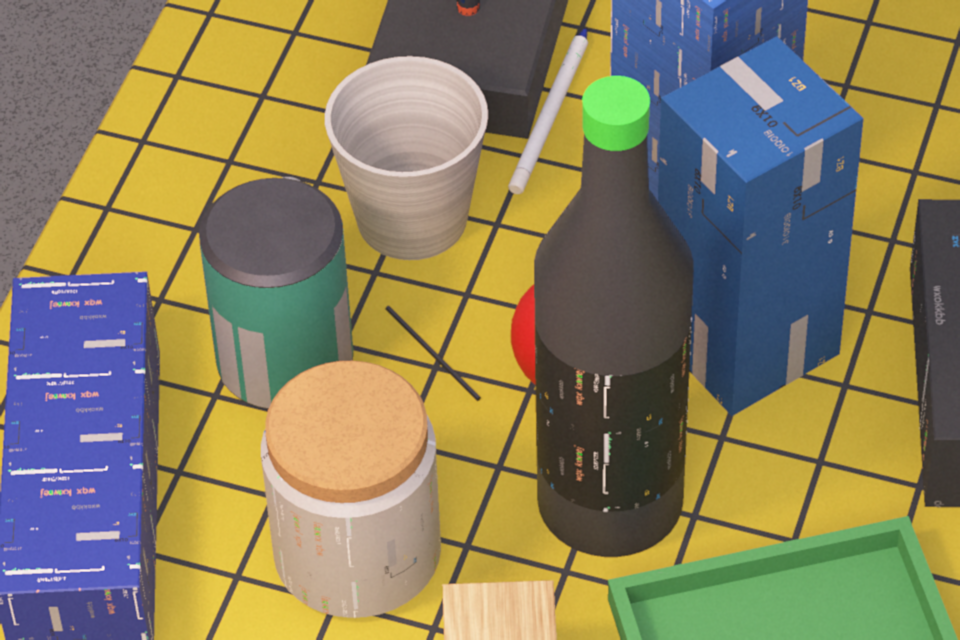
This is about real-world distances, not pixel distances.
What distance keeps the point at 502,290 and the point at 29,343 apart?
268 mm

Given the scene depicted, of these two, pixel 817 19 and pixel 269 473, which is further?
pixel 817 19

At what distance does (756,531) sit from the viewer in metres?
1.68

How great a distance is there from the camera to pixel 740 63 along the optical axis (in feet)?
5.34

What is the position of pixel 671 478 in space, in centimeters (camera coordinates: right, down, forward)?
(9.6, 8.0, 164.1)

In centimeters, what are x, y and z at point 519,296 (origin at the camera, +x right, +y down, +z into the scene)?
(2.2, -1.3, 178.0)

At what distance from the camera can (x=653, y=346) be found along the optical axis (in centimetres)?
154.3

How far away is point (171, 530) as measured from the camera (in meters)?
1.69

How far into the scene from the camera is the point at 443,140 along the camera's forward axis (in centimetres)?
180.8

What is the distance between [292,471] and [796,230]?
0.930 feet

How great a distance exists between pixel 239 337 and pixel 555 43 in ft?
1.03

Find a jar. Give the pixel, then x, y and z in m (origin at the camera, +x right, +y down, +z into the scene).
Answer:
[351, 489], at (-0.062, 0.081, 1.564)

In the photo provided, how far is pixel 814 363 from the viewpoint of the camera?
1.74 meters

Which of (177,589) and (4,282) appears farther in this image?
(4,282)

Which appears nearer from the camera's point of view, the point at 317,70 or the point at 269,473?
the point at 269,473

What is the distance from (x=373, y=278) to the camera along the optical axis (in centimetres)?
179.1

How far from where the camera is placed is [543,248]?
1.54 meters

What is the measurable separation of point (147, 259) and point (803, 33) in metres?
0.38
